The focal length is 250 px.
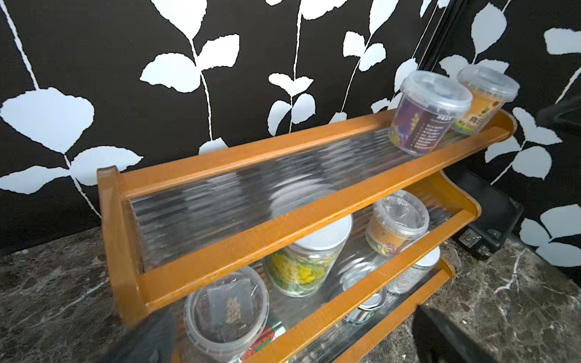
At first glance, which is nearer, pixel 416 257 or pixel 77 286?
pixel 416 257

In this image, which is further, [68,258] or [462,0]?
[462,0]

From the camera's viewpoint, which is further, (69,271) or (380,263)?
(69,271)

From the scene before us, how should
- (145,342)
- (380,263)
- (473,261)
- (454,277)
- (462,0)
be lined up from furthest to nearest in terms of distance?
(462,0)
(473,261)
(454,277)
(380,263)
(145,342)

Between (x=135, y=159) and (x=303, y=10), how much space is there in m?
0.411

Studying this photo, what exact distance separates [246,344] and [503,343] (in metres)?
0.505

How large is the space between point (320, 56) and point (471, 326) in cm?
58.5

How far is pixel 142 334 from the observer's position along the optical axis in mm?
80

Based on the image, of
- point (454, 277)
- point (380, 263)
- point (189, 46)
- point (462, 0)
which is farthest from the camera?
point (462, 0)

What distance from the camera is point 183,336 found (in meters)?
0.242

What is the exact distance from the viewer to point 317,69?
566 millimetres

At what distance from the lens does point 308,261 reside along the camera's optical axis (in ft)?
0.768

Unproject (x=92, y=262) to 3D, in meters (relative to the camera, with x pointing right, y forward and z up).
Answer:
(-0.339, 0.431, -0.130)

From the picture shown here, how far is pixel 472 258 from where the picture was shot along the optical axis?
555 mm

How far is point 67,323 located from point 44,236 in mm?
189

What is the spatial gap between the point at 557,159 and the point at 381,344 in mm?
596

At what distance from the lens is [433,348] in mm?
86

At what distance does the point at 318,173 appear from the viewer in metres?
0.235

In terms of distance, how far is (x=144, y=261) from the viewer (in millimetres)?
152

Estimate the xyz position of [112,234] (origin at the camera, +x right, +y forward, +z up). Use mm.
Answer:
(-98, 139, -28)

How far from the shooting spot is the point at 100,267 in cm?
42.8

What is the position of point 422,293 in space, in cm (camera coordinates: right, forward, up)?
(24.5, 45.6, -19.4)

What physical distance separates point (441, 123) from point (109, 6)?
0.425 meters
